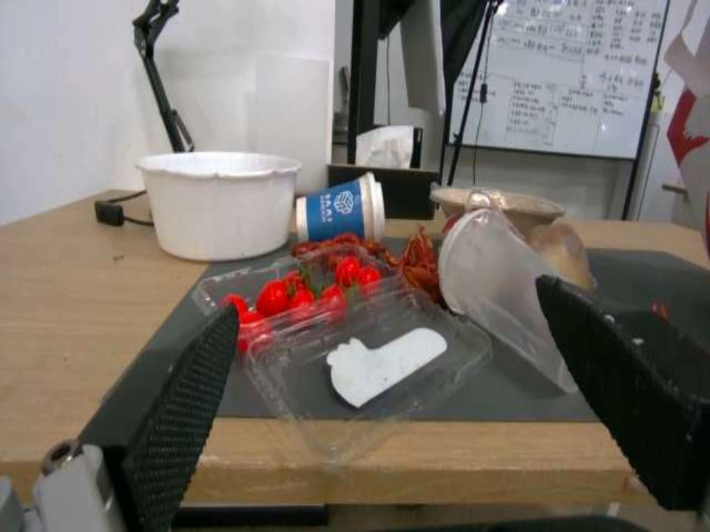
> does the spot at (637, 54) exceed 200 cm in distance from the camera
yep
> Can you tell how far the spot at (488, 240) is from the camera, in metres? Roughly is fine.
About 0.33 m.
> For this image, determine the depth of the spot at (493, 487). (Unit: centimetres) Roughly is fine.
The depth is 21 cm.
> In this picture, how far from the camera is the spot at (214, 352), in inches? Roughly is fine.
The spot at (214, 352) sits about 4 in away.
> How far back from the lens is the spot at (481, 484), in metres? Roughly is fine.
0.21 m, roughly.
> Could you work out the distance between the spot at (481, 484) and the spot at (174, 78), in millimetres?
I get 802 mm.
